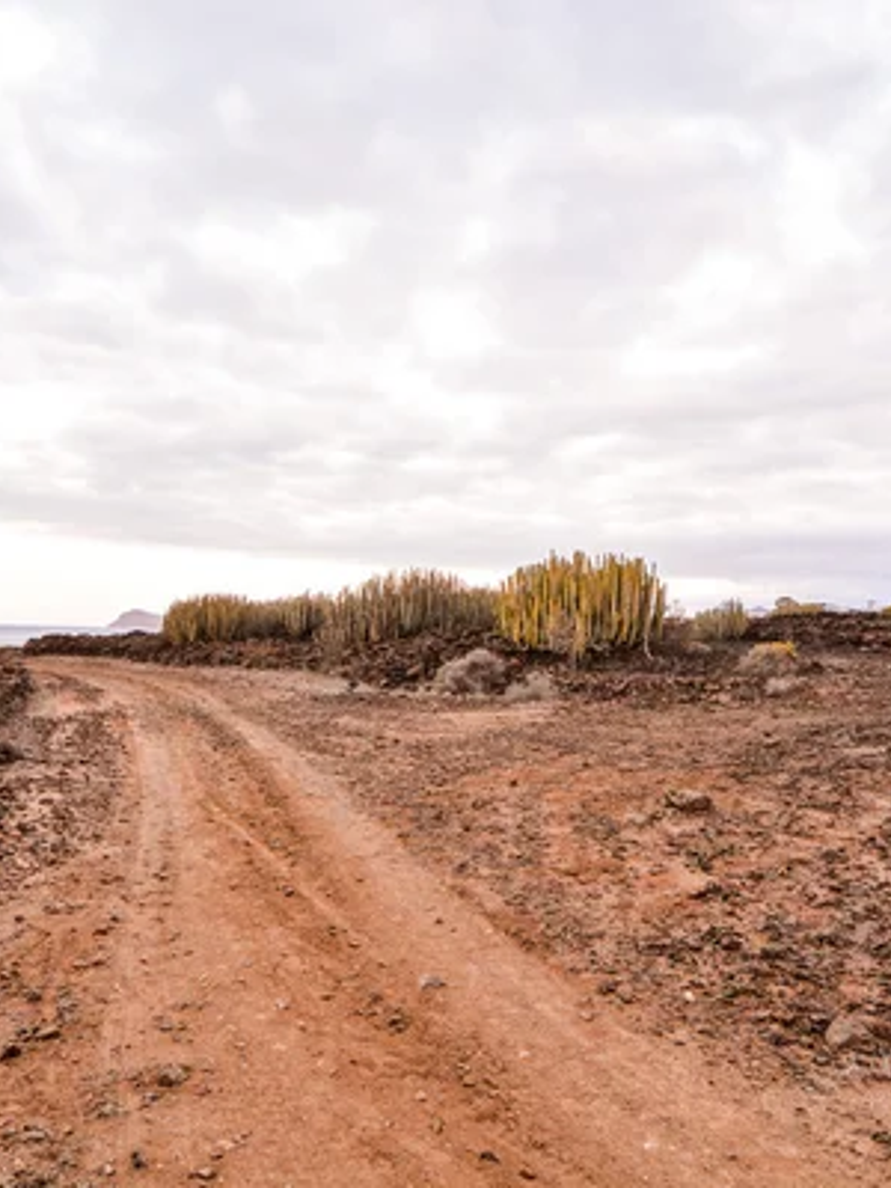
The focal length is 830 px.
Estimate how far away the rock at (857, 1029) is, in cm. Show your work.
Edges: (823, 1035), (890, 1027)
Physical span ≈ 24.0 cm
Apparent span = sqrt((890 - 823)^2 + (1035 - 1027)^2) = 67 px
Distance = focal length * physical span / apparent span = 830 * 24.0 / 67 = 297.3 cm
